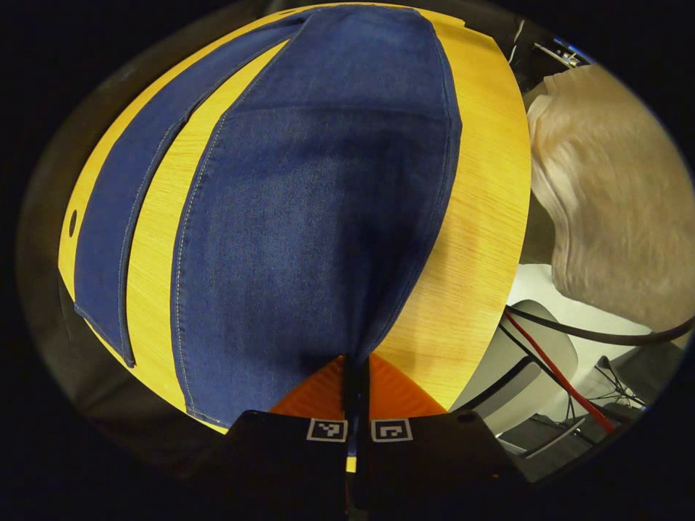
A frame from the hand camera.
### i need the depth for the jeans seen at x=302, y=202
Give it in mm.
Somewhere near 125 millimeters.

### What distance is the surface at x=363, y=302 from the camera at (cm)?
I'd say 12.0 centimeters.

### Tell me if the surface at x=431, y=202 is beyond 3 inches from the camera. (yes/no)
yes

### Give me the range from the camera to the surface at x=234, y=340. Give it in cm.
Maybe 12.5 centimeters.

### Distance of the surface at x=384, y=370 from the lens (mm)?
106 millimeters.

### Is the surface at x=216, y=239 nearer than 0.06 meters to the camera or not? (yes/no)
no

